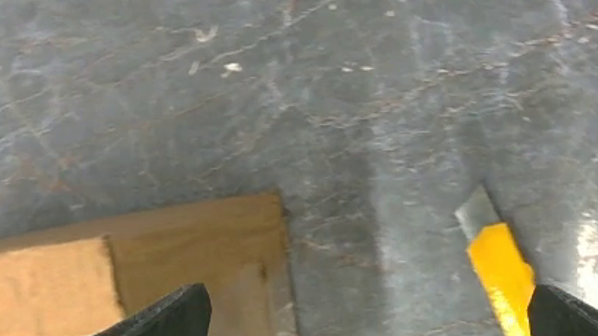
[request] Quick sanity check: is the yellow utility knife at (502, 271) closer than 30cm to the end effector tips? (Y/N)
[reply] Y.
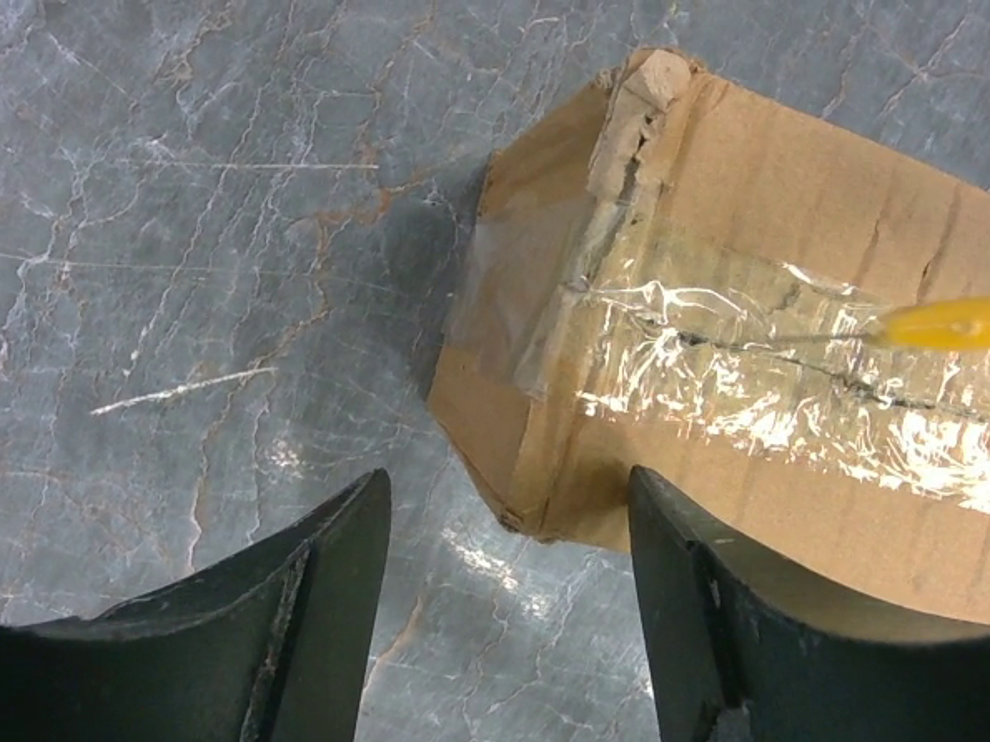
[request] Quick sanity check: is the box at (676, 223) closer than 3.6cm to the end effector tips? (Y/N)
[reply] N.
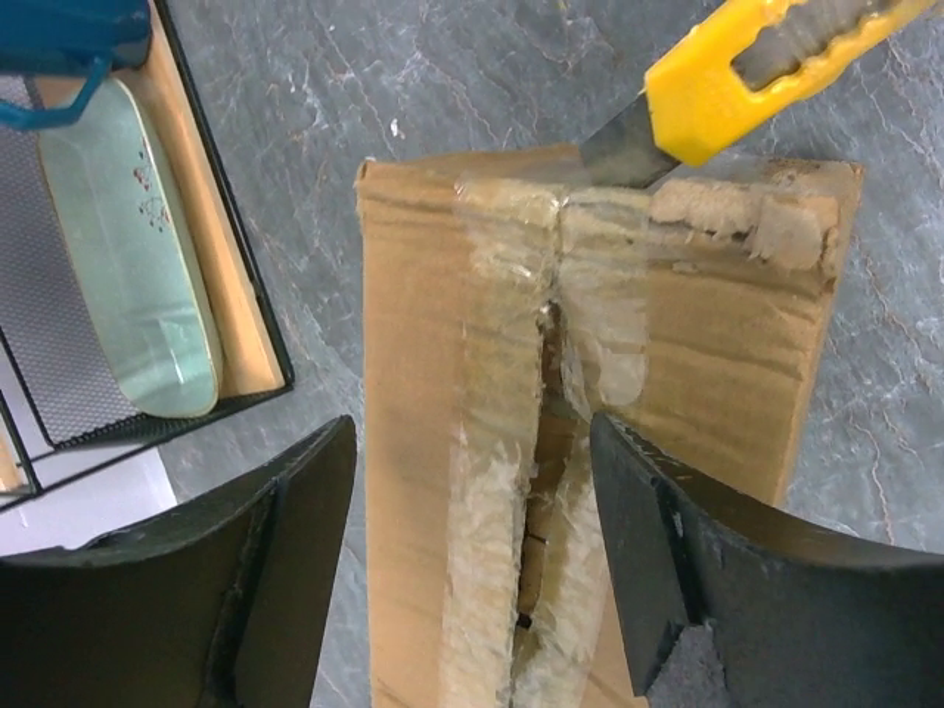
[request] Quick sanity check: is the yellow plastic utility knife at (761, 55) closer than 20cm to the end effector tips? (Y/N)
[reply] Y.
